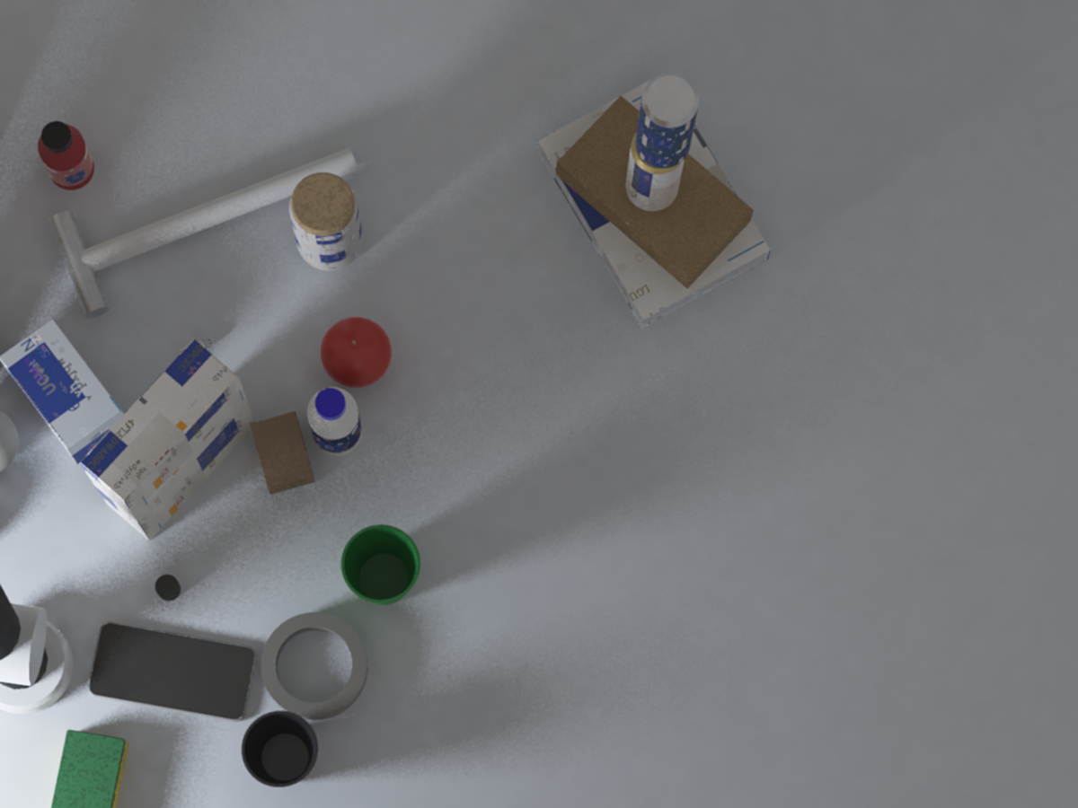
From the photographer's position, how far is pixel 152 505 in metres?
2.898

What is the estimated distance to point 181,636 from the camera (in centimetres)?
296.6

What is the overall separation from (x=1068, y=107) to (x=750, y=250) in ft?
1.243

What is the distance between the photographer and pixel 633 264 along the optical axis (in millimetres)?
3029

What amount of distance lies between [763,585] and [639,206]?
0.401 meters

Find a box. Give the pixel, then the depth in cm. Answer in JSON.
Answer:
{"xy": [668, 229], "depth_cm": 299.4}

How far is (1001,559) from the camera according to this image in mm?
3002

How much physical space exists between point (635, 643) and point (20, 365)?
0.673m

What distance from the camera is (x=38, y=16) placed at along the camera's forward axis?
3.119m

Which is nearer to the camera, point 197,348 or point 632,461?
point 197,348

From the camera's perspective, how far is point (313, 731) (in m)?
2.877

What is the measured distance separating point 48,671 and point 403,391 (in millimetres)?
453

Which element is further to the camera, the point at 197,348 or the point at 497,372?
the point at 497,372

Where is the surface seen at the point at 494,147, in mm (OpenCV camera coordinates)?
(-46, -267, 3093)

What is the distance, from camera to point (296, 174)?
3057 mm

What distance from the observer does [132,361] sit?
3037mm

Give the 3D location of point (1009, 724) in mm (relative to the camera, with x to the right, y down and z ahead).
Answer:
(469, 320, 2964)

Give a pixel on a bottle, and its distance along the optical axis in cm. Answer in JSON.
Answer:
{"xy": [334, 421], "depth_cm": 290.8}
